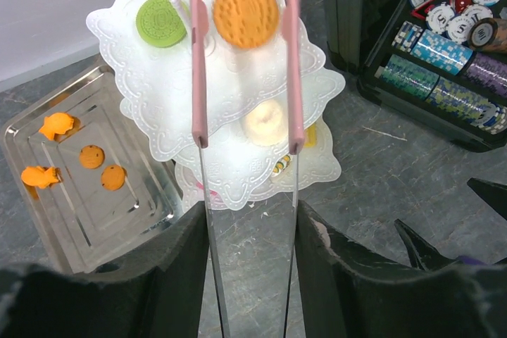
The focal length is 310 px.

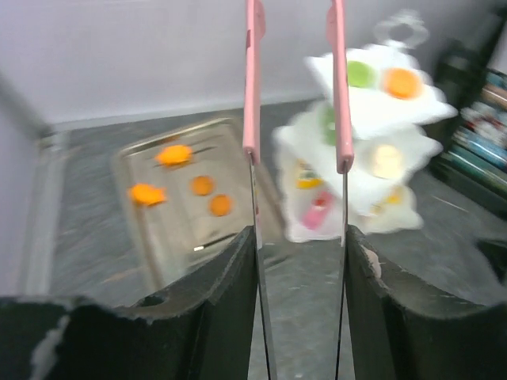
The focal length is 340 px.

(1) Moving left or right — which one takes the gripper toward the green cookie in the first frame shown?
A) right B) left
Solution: B
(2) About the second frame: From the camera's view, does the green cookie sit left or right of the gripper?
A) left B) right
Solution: B
